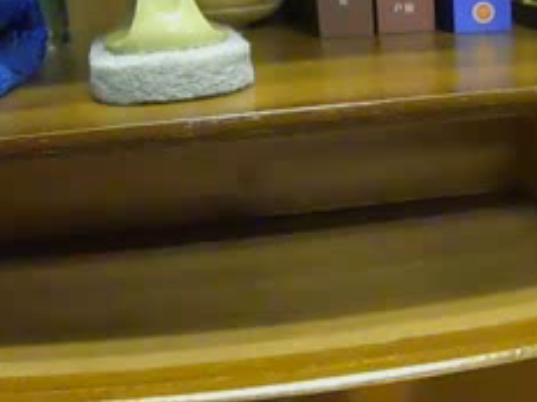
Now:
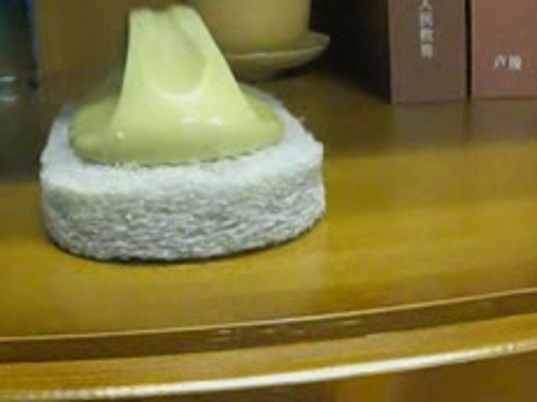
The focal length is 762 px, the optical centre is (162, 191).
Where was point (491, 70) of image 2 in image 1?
[391, 14]
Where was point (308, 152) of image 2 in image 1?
[239, 44]
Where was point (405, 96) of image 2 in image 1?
[330, 33]
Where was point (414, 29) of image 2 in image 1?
out of view
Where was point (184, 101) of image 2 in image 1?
[169, 18]
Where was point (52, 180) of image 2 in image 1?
[96, 64]
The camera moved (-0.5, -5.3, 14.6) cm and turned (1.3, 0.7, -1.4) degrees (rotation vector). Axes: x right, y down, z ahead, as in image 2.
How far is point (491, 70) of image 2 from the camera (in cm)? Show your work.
Same point in image 1: (391, 14)
Lens distortion: too large to triangulate
Depth ~ 31.2 cm
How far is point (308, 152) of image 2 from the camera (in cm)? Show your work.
Same point in image 1: (239, 44)
Lens distortion: too large to triangulate
Depth ~ 18.3 cm
